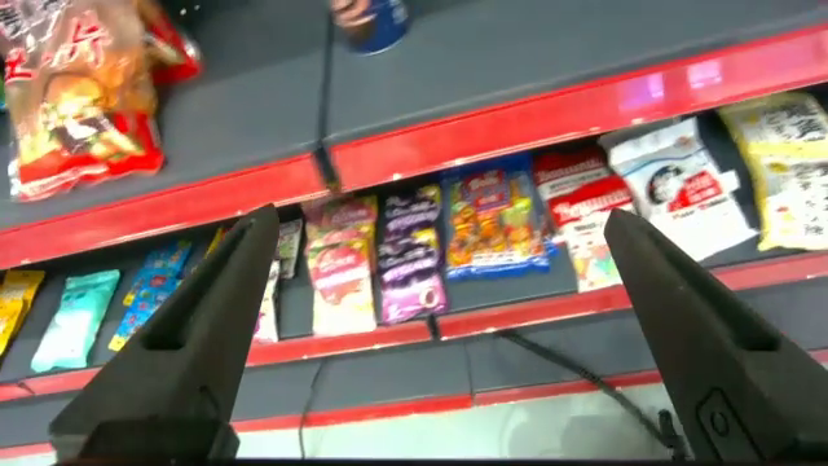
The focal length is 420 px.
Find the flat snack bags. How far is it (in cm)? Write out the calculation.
Position in the image: (414, 246)
Edge pixels: (378, 253), (441, 249)
Size in the image = sqrt((441 - 378)**2 + (253 - 249)**2) = 63 px
Real size ~ 11.4 cm
Distance = focal length * real size / size in the image = 420 * 11.4 / 63 = 76.0 cm
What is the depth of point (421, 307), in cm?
67.3
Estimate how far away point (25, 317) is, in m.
0.920
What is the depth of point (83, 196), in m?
0.388
